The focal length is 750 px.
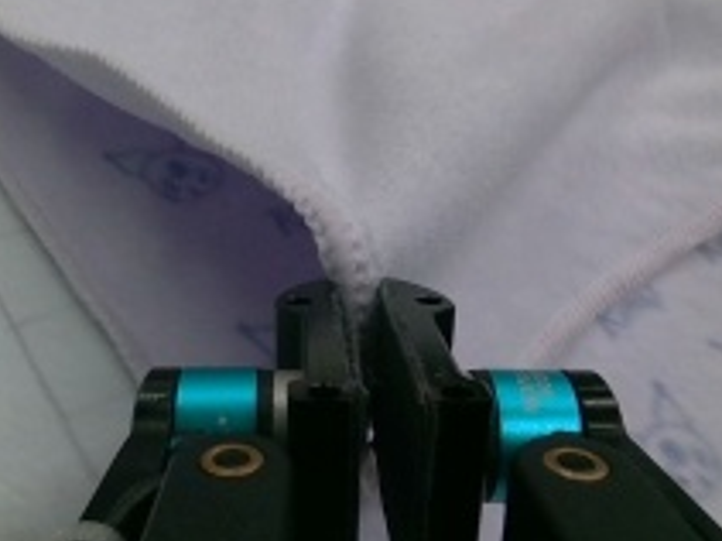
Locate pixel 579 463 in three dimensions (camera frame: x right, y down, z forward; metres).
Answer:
(0.021, 0.019, 0.074)

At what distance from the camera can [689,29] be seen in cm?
27.8

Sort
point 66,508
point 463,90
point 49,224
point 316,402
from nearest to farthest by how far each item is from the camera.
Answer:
point 316,402 → point 66,508 → point 49,224 → point 463,90

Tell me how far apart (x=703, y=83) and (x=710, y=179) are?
48mm

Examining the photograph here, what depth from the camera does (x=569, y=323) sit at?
0.611 ft

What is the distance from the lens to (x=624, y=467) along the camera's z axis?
0.072 metres

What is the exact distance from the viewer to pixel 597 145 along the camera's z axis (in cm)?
23.2

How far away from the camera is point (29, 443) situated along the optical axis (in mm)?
130

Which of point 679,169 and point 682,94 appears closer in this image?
point 679,169

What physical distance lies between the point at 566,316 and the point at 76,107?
13.2 cm

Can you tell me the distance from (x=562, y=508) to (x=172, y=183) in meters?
0.135

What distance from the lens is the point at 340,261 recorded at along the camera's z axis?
11.2 cm

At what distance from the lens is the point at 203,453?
7.0cm

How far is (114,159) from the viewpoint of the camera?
178mm

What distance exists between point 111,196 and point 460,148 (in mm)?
83

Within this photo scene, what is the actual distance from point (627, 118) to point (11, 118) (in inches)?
7.24

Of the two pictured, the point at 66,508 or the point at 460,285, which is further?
the point at 460,285

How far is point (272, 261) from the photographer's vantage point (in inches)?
6.75

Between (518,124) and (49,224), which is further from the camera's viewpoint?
(518,124)

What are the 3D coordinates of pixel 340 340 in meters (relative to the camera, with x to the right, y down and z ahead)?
(-0.003, 0.009, 0.092)

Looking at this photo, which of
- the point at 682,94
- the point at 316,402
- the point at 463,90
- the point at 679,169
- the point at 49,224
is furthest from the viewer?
the point at 682,94

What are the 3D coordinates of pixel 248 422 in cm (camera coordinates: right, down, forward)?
(-1.3, 1.7, 8.3)

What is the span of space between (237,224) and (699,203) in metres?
0.141
